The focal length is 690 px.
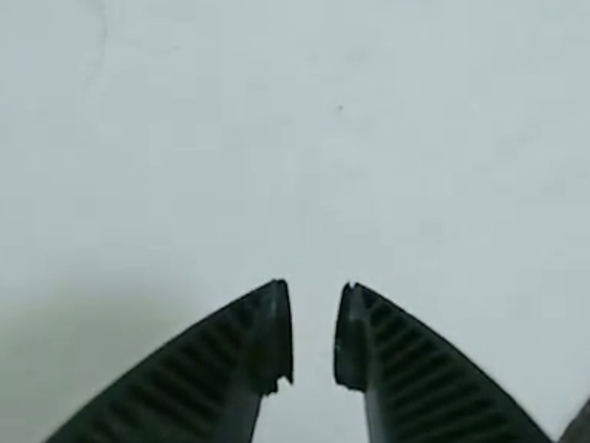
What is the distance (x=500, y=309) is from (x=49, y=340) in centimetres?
11.2

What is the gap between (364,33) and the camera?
171mm

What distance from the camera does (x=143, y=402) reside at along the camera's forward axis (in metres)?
0.10

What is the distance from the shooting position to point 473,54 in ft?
0.58

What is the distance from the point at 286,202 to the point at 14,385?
7.4 centimetres

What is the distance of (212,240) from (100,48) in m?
0.05

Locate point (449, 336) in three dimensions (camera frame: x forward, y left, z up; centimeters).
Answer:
(18.0, -4.0, -3.0)

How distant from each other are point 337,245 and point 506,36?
0.07m

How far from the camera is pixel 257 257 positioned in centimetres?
16.9

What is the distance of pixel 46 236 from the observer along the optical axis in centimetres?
16.0

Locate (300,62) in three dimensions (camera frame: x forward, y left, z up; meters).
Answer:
(0.169, -0.001, 0.039)

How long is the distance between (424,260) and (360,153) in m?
0.03

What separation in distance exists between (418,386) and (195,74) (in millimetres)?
96

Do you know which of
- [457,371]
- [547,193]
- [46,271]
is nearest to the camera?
[457,371]

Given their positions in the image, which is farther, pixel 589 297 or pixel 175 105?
pixel 589 297

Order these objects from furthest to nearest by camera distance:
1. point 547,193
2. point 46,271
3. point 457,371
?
point 547,193 > point 46,271 > point 457,371

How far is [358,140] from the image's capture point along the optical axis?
0.17m

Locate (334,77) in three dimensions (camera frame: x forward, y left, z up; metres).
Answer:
(0.171, -0.010, 0.036)

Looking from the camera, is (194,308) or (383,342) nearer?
(383,342)

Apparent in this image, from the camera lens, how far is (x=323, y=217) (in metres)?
0.17

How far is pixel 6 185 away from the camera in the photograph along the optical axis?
158mm

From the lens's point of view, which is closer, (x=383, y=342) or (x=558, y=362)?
(x=383, y=342)

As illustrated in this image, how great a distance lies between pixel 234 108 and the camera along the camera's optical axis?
16.6 cm
